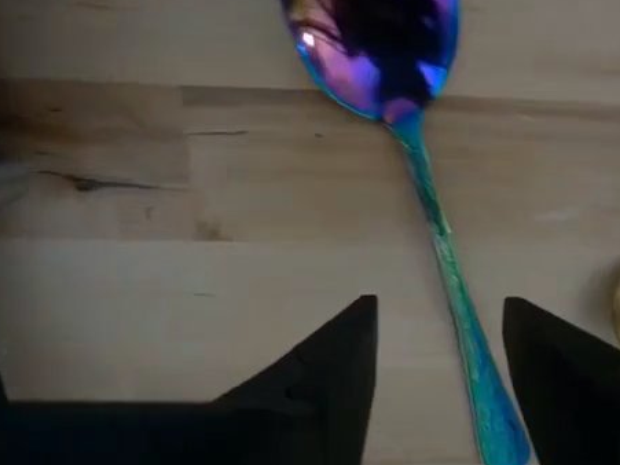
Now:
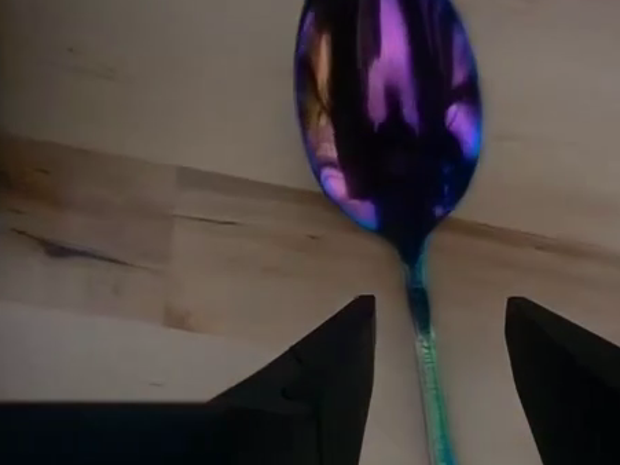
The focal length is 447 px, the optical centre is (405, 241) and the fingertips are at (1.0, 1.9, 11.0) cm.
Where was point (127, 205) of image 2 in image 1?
[140, 131]
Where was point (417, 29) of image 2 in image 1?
out of view
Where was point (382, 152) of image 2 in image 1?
[371, 38]
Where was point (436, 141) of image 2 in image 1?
[415, 18]
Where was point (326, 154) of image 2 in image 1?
[317, 48]
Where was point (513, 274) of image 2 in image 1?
[505, 143]
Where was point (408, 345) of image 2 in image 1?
[422, 228]
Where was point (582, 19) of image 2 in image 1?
out of view
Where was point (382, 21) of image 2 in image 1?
out of view
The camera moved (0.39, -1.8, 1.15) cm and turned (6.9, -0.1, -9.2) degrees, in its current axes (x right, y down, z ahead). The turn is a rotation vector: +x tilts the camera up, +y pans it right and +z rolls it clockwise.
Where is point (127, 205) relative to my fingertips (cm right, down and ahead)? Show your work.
In image 1: (140, 131)
Lens distortion: small
With the camera's turn undone = (140, 131) rotated by (-6.9, 0.1, 9.2) degrees = (164, 147)
Shift in y = 147 - 205 = -58 px
Pixels from centre = 147 - 241 = -94 px
Depth = (focal length * move down - pixels from centre * move ahead) / shift = (447 * (-1.8) - (-94) * 1.15) / (-58) = (-804.6 - (-108.1)) / (-58) = -696.5 / (-58) = 12.0 cm
Right of the camera = (x - centre x) * depth / focal length = (127 - 405) * 12.0 / 447 = -7.5 cm
Down from the camera = (y - centre y) * depth / focal length = (205 - 241) * 12.0 / 447 = -1.0 cm
From the fingertips = (right, down, depth) - fingertips = (-7.5, -1.0, 12.0) - (1.0, 1.9, 11.0) = (-8.5, -2.9, 1.0) cm
Between the fingers? no
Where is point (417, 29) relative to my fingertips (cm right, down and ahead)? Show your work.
In image 1: out of view, so can't triangulate
Depth by eye: about 10.3 cm
Right of the camera = (x - centre x) * depth / focal length = (417 - 405) * 10.3 / 447 = 0.3 cm
Down from the camera = (y - centre y) * depth / focal length = (29 - 241) * 10.3 / 447 = -4.9 cm
From the fingertips = (right, down, depth) - fingertips = (0.3, -4.9, 10.3) - (1.0, 1.9, 11.0) = (-0.7, -6.8, -0.7) cm
Between the fingers? no
